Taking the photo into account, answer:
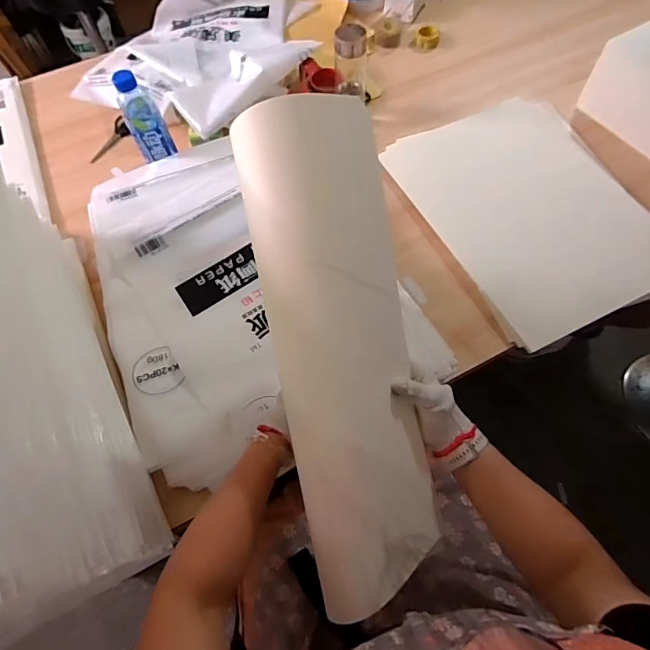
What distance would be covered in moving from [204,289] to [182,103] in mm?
462

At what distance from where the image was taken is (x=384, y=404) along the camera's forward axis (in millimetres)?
467

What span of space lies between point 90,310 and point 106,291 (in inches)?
1.63

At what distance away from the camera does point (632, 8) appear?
1.011 metres

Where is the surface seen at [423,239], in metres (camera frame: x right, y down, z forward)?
(0.190, -0.164, 0.800)

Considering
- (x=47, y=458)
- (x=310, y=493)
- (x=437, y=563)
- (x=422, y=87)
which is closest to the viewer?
(x=47, y=458)

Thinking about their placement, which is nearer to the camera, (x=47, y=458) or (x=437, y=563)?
(x=47, y=458)

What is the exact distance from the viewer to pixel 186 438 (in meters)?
0.613

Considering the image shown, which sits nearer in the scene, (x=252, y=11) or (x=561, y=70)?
(x=561, y=70)

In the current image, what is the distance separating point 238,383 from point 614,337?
134.9 cm

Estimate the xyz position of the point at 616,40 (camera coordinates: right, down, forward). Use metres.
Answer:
(0.737, -0.721, 1.055)

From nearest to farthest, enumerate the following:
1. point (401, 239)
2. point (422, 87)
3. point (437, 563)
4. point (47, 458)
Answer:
point (47, 458)
point (437, 563)
point (401, 239)
point (422, 87)

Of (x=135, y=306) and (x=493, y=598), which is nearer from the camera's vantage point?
(x=493, y=598)

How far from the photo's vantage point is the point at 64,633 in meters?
1.179

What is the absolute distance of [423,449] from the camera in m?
0.506

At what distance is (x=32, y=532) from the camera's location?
27.9cm

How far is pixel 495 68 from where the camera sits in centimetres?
97.0

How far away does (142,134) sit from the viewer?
809mm

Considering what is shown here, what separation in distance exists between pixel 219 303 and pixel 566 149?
0.722 m

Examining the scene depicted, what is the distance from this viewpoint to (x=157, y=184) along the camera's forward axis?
32.28 inches

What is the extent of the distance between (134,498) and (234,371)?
21.4 centimetres

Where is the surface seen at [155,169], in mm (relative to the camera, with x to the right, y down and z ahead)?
(-348, -319, 855)

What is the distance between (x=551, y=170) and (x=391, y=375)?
63.7 centimetres
